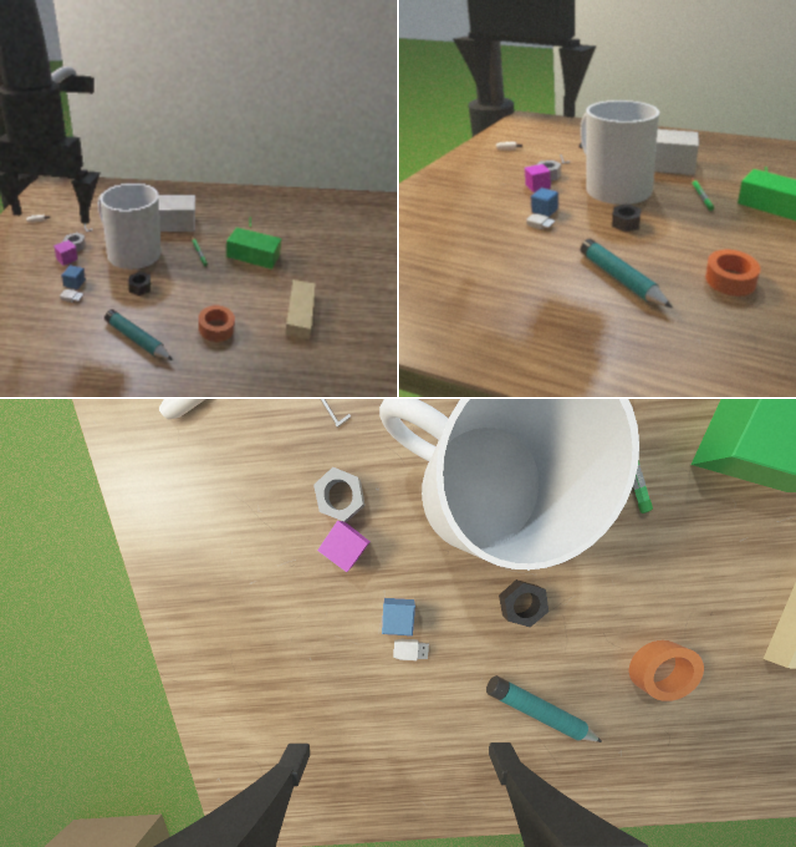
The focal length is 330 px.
Measured from the camera, the closer of pixel (x=521, y=670) and the mug at (x=521, y=473) is the mug at (x=521, y=473).
Relative to the camera, pixel (x=469, y=826) sits at a depth of 0.346 m.
Along the camera's viewing axis, the marker at (x=540, y=709) is 0.286 m out.
